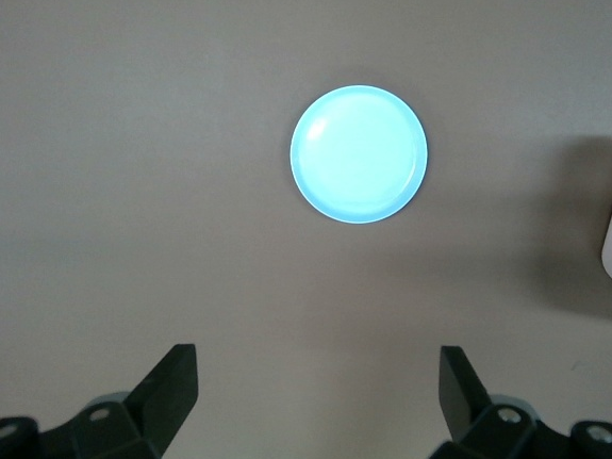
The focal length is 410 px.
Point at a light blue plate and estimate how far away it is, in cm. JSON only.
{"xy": [358, 144], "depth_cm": 57.3}
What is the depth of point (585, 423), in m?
0.102
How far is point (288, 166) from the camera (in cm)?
58.6
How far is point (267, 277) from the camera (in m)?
0.610
